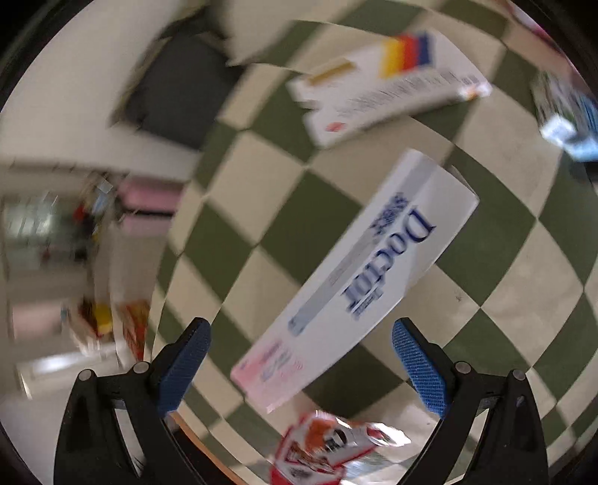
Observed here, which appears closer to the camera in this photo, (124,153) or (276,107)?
(276,107)

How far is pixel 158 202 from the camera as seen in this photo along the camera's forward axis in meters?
0.985

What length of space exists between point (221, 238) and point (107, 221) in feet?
10.784

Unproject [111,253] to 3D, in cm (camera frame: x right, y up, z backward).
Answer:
(-240.9, 0.7, -218.1)

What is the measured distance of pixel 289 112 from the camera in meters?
0.202

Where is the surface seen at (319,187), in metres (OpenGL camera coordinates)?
(0.016, 0.057, -0.193)

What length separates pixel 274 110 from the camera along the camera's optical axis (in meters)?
0.210

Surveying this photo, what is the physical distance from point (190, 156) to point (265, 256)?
0.991m

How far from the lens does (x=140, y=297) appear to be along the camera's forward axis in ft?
5.497

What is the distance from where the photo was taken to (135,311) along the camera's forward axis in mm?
1468

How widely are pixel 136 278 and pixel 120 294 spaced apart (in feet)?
2.140

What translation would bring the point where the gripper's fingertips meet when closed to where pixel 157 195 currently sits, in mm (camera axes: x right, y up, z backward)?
(-717, 326, -832)

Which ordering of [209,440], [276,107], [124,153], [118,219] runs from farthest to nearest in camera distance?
[118,219], [124,153], [209,440], [276,107]

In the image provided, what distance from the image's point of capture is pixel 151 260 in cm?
157.0

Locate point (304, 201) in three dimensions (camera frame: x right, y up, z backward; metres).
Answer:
(0.004, 0.047, -0.200)

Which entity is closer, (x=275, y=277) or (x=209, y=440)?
(x=275, y=277)

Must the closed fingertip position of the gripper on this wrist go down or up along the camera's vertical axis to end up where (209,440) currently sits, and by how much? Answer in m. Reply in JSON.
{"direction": "down", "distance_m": 0.313}

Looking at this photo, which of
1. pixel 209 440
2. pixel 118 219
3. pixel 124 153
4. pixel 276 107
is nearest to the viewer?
pixel 276 107

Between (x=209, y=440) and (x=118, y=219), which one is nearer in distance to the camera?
(x=209, y=440)

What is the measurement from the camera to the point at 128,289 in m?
1.890

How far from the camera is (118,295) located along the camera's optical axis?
2095mm

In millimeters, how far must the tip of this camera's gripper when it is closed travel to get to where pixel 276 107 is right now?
210

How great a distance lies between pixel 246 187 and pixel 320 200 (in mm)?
87

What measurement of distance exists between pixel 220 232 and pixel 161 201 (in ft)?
3.283

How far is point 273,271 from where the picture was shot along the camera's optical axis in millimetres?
218

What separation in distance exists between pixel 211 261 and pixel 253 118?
17.4 centimetres
